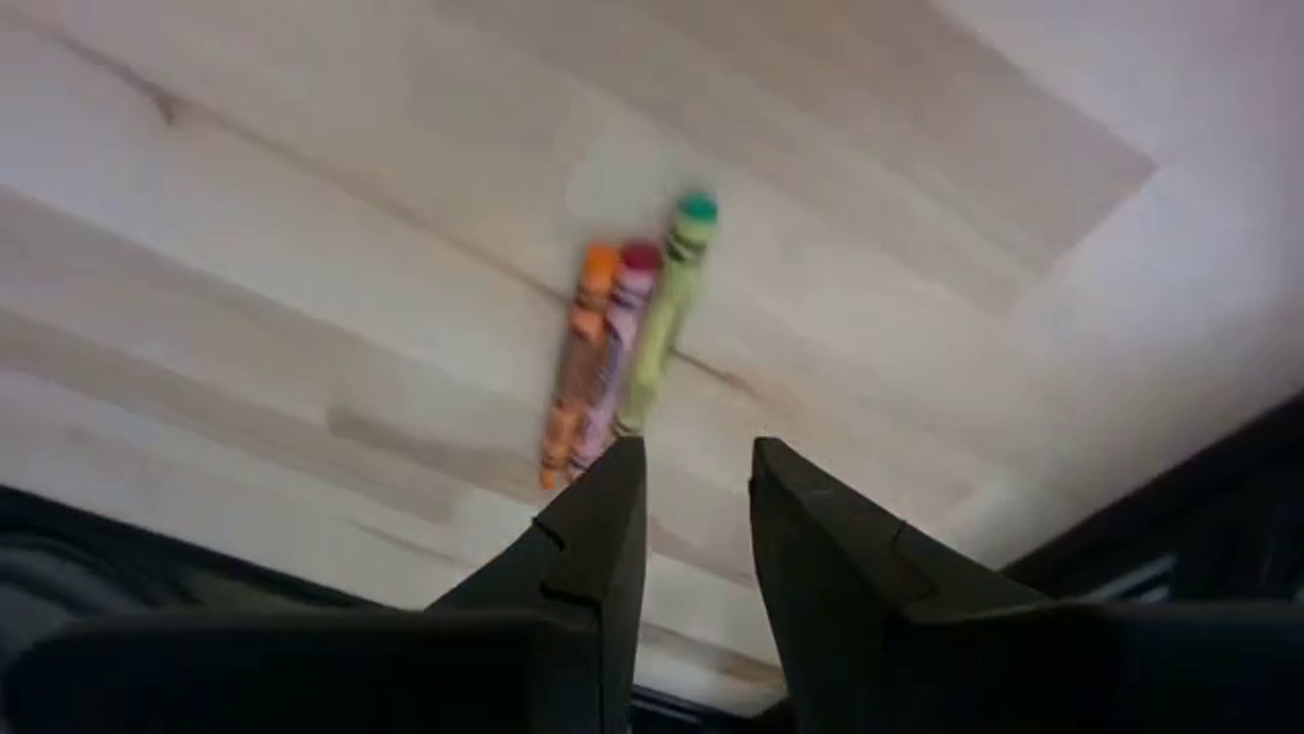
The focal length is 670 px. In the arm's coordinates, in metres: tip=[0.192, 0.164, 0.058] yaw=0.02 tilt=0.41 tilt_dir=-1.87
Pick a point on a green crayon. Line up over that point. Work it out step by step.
Green crayon: pixel (689, 235)
Going straight down, the gripper lands at: (730, 262)
Gap right in the picture ≈ -0.010 m
Gap up in the picture ≈ 0.008 m
Picture right, in the arm's axes = (cos(yaw), sin(yaw)) = (cos(0.02), sin(0.02)) = (1.000, 0.020)
Picture up, in the arm's axes = (-sin(yaw), cos(yaw)) = (-0.020, 1.000)
Move = gap right * picture right + gap up * picture up = -0.010 * (1.000, 0.020) + 0.008 * (-0.020, 1.000) = (-0.010, 0.008) m
New position = tip + move = (0.192, 0.164) + (-0.010, 0.008) = (0.182, 0.172) m
Distance to move = sqrt((-0.010)^2 + 0.008^2) = 0.013 m
Lined up before the move (within 0.02 m)? 0.013 < 0.02, so yes
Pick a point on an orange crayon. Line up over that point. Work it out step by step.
Orange crayon: pixel (585, 333)
Going straight down, the gripper lands at: (730, 262)
Gap right in the picture ≈ -0.033 m
Gap up in the picture ≈ -0.018 m
Picture right, in the arm's axes = (cos(yaw), sin(yaw)) = (cos(0.02), sin(0.02)) = (1.000, 0.020)
Picture up, in the arm's axes = (-sin(yaw), cos(yaw)) = (-0.020, 1.000)
Move = gap right * picture right + gap up * picture up = -0.033 * (1.000, 0.020) + (-0.018) * (-0.020, 1.000) = (-0.033, -0.019) m
New position = tip + move = (0.192, 0.164) + (-0.033, -0.019) = (0.159, 0.145) m
Distance to move = sqrt((-0.033)^2 + (-0.019)^2) = 0.038 m
Lined up before the move (within 0.02 m)? 0.038 >= 0.02, so no
